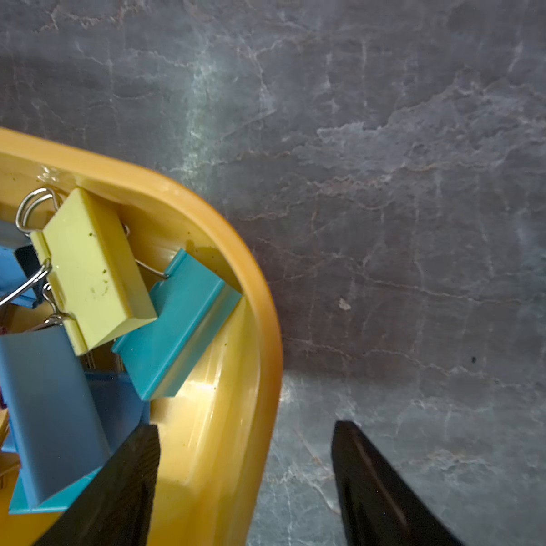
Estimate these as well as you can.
Operator: If the jaws kept going straight ahead, would they pass within 20 millimeters of the blue clip at pixel column 194, row 300?
1) No
2) Yes
Robot: 1) No
Operator: What's the approach-axis offset to the blue clip at pixel column 194, row 300 from the fingertips?
1) 39 millimeters
2) 148 millimeters
3) 76 millimeters
4) 20 millimeters
Robot: 1) 39 millimeters
